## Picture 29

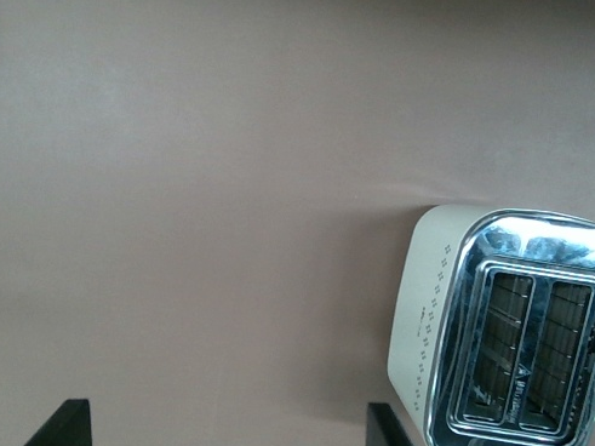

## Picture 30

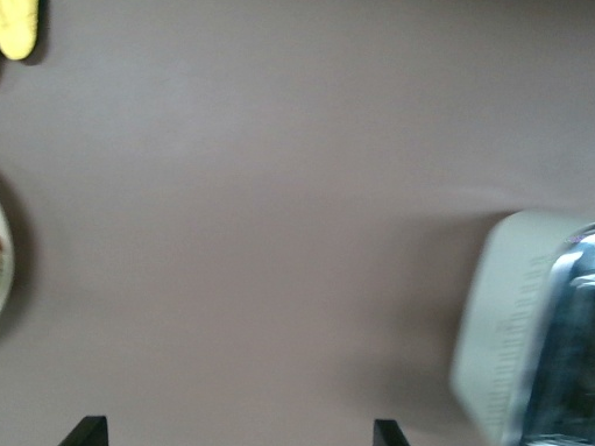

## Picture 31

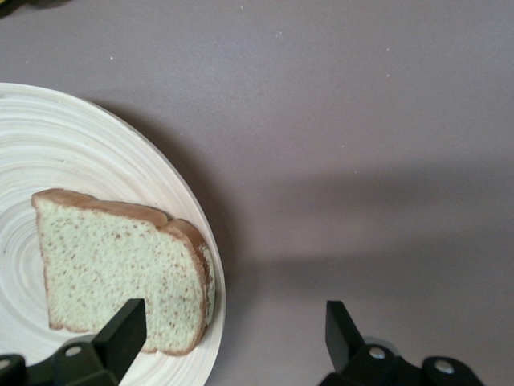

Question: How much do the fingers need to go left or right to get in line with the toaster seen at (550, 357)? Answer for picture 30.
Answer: right: 9.7 in

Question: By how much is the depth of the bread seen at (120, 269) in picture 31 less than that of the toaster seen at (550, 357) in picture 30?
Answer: 6.8 in

